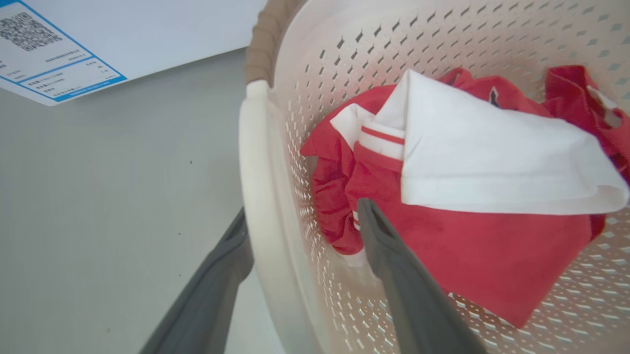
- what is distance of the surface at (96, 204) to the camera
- I'd say 8.9 inches.
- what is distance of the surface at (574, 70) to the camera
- I'd say 7.3 inches.
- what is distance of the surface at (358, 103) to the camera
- I'd say 7.0 inches.
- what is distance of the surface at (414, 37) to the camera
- I'd say 6.3 inches.
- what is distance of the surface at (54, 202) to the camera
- I'd say 8.9 inches.
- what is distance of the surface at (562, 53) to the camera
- I'd say 7.3 inches.
